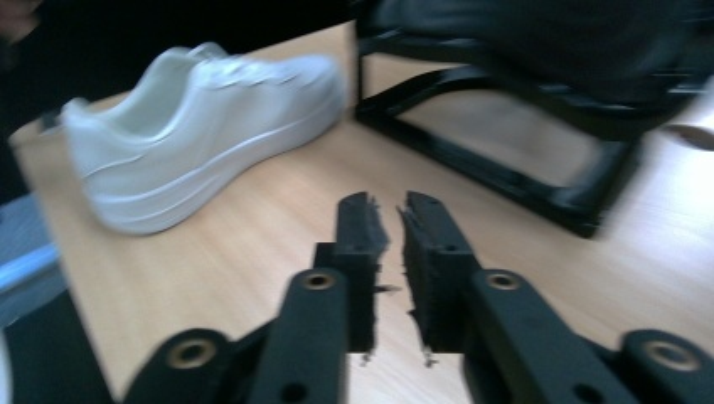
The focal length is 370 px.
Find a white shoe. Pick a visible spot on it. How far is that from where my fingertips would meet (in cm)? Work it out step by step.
Where the fingertips would meet: at (385, 223), depth ~ 11.2 cm
White shoe: at (221, 113), depth ~ 30.8 cm
Forward = object depth - fingertip depth = 30.8 - 11.2 = 19.6 cm
Right of the fingertips ~ -12.3 cm
Down from the fingertips ~ -8.1 cm
Distance = sqrt(forward**2 + right**2 + down**2) = sqrt(19.6**2 + (-12.3)**2 + (-8.1)**2) = 24.5 cm
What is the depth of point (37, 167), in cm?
36.6
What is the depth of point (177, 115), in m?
0.281
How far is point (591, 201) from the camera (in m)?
0.264
